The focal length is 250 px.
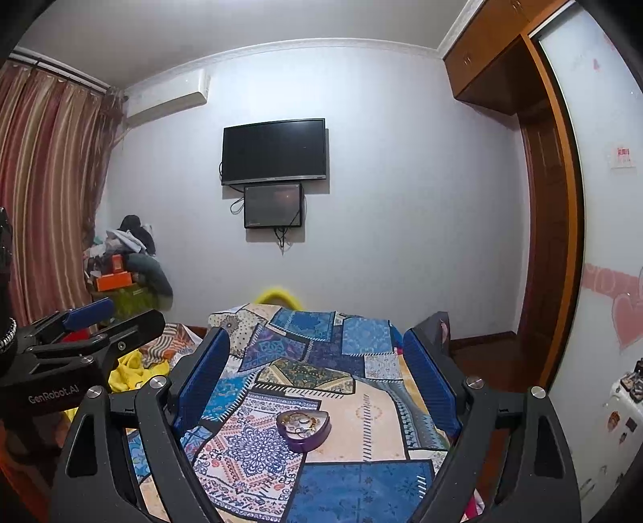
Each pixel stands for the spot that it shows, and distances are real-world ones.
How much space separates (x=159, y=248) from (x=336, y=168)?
1509 millimetres

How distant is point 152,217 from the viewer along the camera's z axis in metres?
1.707

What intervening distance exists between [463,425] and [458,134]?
2064mm

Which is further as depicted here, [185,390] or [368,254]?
[368,254]

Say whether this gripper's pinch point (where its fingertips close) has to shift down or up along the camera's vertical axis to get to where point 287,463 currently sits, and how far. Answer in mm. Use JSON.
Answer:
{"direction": "down", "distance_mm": 284}

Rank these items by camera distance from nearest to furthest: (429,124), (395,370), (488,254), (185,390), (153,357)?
(185,390) < (395,370) < (153,357) < (429,124) < (488,254)

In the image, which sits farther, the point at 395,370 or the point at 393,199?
the point at 393,199

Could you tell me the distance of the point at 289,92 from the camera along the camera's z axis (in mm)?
1511

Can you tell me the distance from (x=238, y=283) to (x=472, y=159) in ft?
6.633

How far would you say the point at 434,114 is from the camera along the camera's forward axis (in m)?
1.465

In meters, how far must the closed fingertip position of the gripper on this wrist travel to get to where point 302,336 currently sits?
0.869

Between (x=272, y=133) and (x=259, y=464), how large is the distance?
1.721 m

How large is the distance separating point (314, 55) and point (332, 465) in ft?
7.509

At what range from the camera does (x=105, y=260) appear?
132.2 centimetres

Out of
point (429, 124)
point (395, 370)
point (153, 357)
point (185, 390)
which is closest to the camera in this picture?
point (185, 390)

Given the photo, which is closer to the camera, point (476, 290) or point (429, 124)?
point (429, 124)

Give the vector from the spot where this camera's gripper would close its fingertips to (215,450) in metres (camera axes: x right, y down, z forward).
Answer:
(-0.163, 0.269, 0.175)

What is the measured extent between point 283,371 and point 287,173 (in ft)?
4.227

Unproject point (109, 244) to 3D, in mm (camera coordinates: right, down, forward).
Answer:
(-1562, -165, 1430)

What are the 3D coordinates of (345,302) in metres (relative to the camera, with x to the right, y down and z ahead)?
(0.226, 0.254, 1.720)

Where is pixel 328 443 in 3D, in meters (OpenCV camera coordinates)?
(0.026, 0.310, 0.354)

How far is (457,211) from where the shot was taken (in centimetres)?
157.0

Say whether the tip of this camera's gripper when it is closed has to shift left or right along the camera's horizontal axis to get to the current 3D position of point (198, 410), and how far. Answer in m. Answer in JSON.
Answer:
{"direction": "left", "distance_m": 0.051}

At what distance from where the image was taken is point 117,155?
1646 mm

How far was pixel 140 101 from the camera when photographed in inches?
56.34

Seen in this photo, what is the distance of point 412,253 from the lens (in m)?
1.638

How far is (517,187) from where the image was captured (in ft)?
4.889
